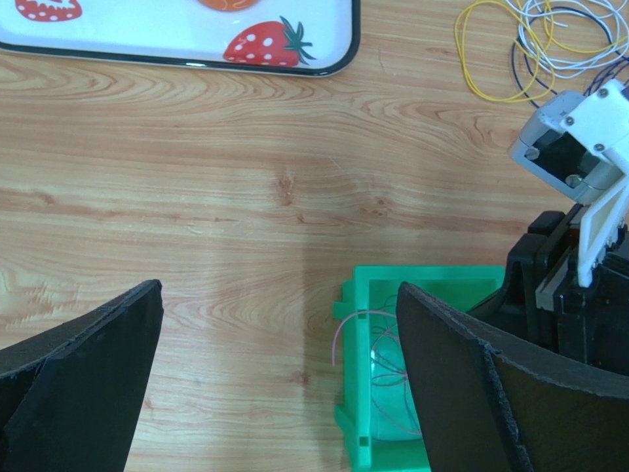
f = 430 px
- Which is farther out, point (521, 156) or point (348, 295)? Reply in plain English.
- Probably point (348, 295).
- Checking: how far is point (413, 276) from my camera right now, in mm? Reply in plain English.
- Its depth is about 323 millimetres.
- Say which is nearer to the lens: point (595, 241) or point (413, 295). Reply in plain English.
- Point (413, 295), by the look of it.
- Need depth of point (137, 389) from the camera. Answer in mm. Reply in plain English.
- 119 millimetres or so.
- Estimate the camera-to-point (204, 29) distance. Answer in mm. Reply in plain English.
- Looks like 398 millimetres.
